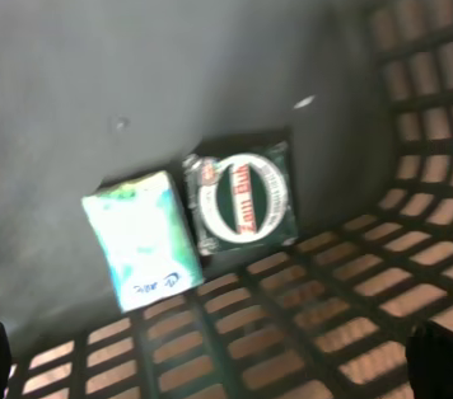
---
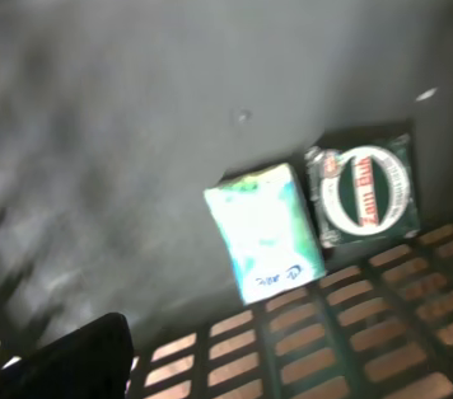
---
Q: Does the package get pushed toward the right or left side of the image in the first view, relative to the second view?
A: left
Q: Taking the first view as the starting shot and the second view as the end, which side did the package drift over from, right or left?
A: left
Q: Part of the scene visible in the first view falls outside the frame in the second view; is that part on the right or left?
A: right
